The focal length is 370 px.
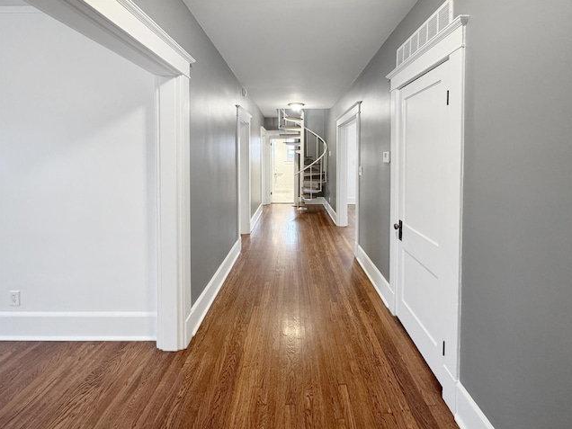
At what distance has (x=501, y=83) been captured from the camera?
1.49 m

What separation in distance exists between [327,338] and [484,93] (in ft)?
6.36

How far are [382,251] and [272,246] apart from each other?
2.44 meters

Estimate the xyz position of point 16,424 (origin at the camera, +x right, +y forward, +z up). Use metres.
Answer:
(-1.32, 1.81, -1.03)

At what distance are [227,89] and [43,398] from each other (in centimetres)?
349

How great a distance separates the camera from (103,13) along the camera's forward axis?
4.95ft

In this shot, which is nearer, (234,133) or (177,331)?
(177,331)

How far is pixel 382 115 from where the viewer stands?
3570 millimetres

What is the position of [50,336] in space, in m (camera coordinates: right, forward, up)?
(-1.71, 2.69, -0.89)

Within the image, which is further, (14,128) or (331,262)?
(331,262)

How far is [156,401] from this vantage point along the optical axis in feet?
6.63

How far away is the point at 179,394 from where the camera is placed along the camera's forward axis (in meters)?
2.09

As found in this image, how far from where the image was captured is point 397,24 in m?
3.03

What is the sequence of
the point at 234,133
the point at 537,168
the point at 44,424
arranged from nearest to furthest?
the point at 537,168, the point at 44,424, the point at 234,133

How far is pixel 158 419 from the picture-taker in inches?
73.9

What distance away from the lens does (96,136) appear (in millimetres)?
2624

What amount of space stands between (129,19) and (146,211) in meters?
1.31

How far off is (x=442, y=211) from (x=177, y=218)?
1678 mm

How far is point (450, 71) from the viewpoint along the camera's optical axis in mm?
1953

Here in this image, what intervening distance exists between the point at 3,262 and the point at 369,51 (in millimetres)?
3723

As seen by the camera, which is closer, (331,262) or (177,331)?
(177,331)

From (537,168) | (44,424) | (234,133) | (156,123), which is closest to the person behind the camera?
(537,168)

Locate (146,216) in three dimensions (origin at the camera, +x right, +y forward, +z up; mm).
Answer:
(-1003, 2654, -13)
